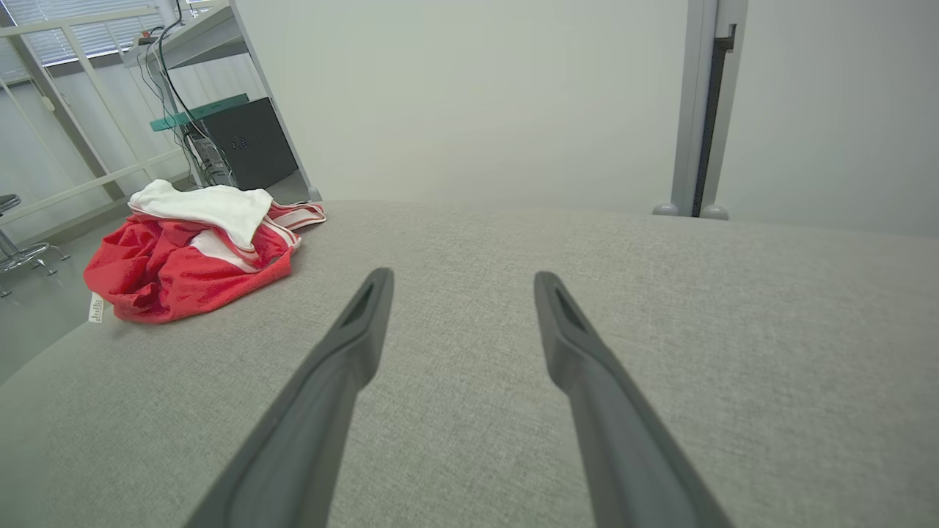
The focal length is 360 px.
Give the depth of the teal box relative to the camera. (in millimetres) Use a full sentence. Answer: The distance from the camera to the teal box is 1561 millimetres.
